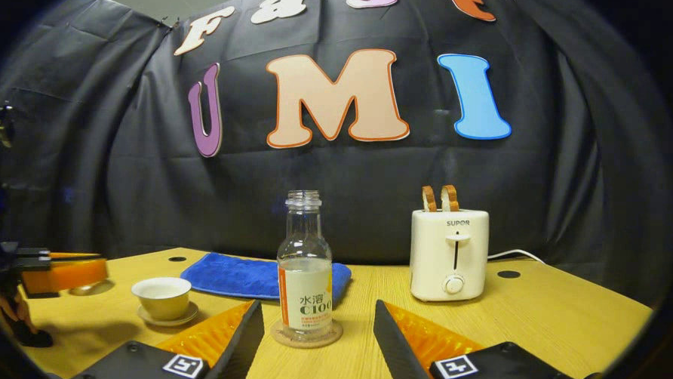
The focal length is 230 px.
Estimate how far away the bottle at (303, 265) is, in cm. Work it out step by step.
Real size ≈ 5.9 cm
Opposite edges: (278, 266), (331, 265)
Size in the image = √((331 - 278)² + (266 - 265)²) = 53 px
Distance = focal length × real size / size in the image = 230 × 5.9 / 53 = 25.6 cm
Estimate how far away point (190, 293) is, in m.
0.352
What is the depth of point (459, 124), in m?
0.457
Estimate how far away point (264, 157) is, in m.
0.594
